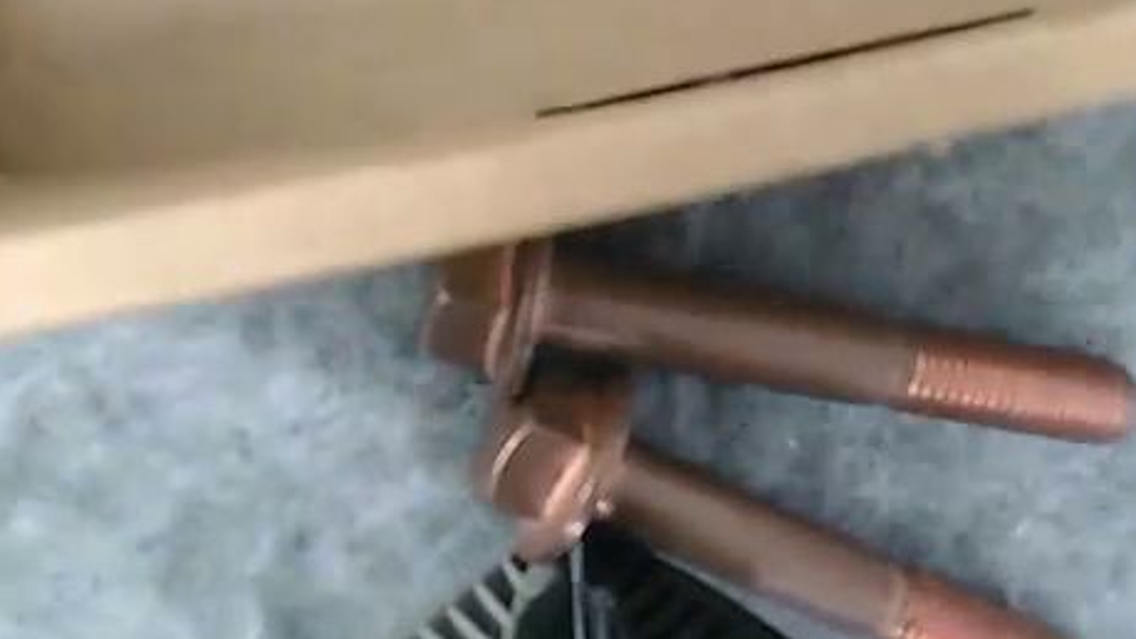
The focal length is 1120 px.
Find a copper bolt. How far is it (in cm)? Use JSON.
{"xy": [506, 298], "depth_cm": 11.8}
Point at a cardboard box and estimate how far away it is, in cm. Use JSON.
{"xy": [209, 63], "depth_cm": 11.8}
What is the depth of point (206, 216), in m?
0.083
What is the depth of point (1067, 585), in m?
0.151
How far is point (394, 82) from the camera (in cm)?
12.1
